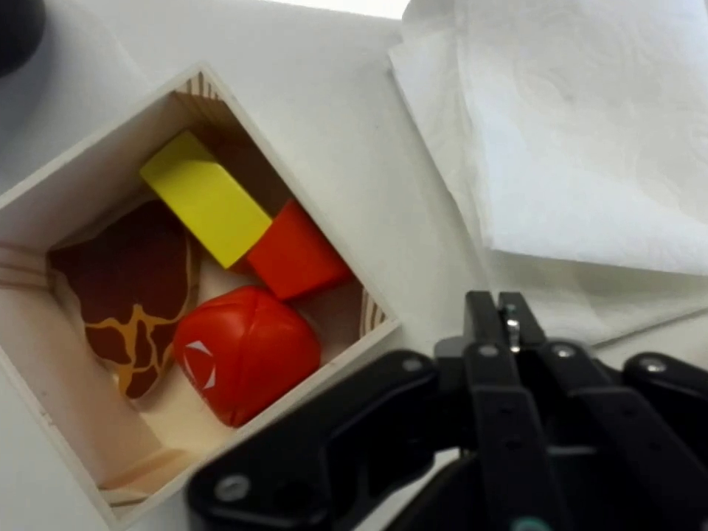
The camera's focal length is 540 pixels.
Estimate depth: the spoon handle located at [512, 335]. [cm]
It's 14.0 cm away.

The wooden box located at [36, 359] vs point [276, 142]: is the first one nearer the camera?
yes

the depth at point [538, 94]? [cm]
Maybe 25.9 cm.

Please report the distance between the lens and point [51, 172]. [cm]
Roughly 21.9 cm from the viewpoint.

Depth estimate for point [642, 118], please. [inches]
9.9 in or so.

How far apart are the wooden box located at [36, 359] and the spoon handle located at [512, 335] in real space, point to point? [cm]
Somewhere around 19.1 cm.

